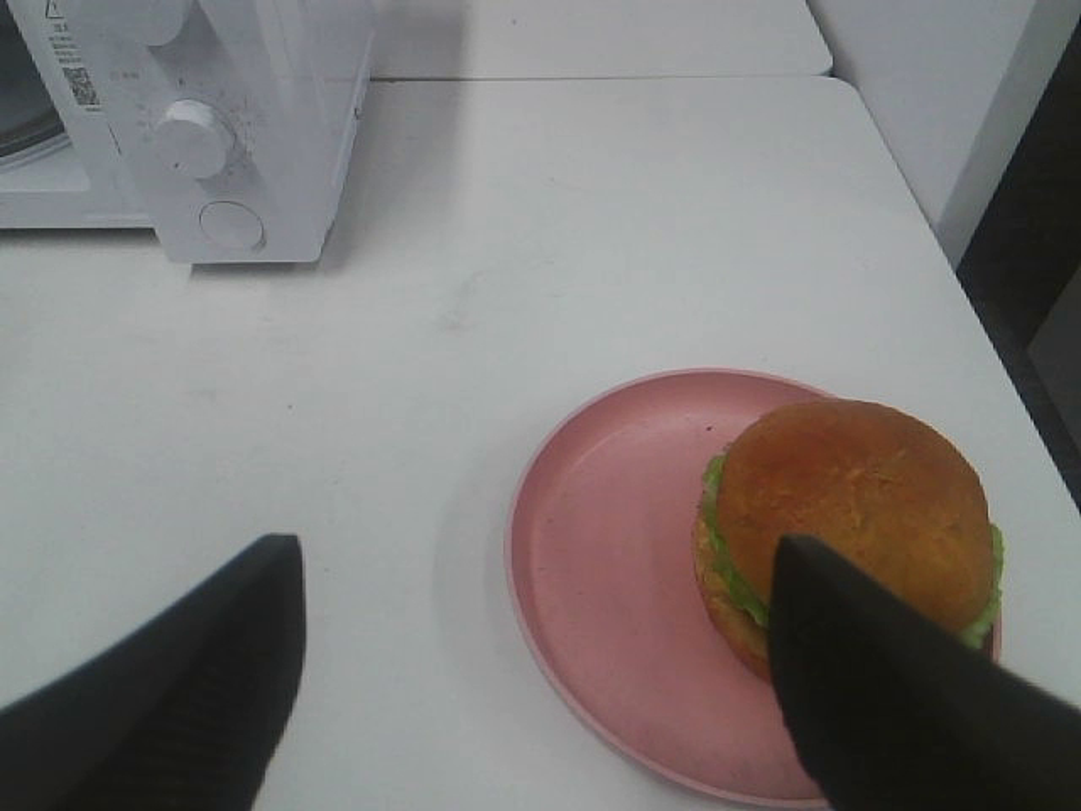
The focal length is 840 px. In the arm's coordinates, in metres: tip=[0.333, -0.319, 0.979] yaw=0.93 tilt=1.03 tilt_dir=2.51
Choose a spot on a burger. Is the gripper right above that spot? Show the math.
Burger: pixel (845, 526)
Going straight down, the gripper lands: below the picture
Error right in the picture ≈ 0.108 m
Error up in the picture ≈ 0.089 m
Picture right, in the arm's axes = (cos(yaw), sin(yaw)) = (cos(0.93), sin(0.93)) = (0.598, 0.802)
Picture up, in the arm's axes = (-sin(yaw), cos(yaw)) = (-0.802, 0.598)
Move = error right · picture right + error up · picture up = 0.108 · (0.598, 0.802) + 0.089 · (-0.802, 0.598) = (-0.007, 0.140) m
Target = tip + move = (0.333, -0.319) + (-0.007, 0.140) = (0.326, -0.179) m
Distance to move = √((-0.007)² + 0.140²) = 0.140 m
Lined up (within 0.02 m)? 0.140 ≥ 0.02, so no
